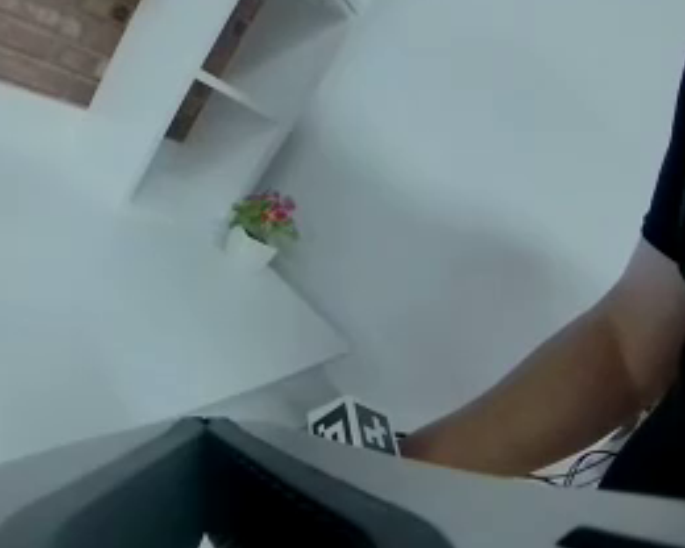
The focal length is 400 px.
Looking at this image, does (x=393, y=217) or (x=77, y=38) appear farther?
(x=393, y=217)

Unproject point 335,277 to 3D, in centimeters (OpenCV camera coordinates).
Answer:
(-1.4, 0.9, 95.1)

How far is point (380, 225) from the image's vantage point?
0.911 metres

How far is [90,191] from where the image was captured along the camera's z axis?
1.803 feet

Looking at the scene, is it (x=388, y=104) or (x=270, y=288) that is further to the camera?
(x=388, y=104)

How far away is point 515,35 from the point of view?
784 millimetres

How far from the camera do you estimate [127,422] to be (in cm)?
28.9

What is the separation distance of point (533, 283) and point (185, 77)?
2.408ft

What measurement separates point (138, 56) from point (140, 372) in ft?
1.747

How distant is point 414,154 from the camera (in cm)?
87.4

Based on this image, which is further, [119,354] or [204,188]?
[204,188]

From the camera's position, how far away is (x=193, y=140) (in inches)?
33.75

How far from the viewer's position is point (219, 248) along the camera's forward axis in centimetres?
70.6

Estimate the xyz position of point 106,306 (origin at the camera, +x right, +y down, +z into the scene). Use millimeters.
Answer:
(-245, 42, 374)

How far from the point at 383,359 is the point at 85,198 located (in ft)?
2.277

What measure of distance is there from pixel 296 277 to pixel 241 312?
1.375 ft

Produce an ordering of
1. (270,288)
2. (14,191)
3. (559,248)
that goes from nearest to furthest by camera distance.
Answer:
1. (14,191)
2. (270,288)
3. (559,248)

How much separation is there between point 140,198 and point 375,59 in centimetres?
63.7

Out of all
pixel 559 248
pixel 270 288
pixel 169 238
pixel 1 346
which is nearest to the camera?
pixel 1 346

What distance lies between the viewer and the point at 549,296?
2.619 feet

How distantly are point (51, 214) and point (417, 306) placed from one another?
72.3 centimetres

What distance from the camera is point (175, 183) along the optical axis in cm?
80.4

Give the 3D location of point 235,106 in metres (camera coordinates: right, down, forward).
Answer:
(-0.219, -0.369, 0.806)
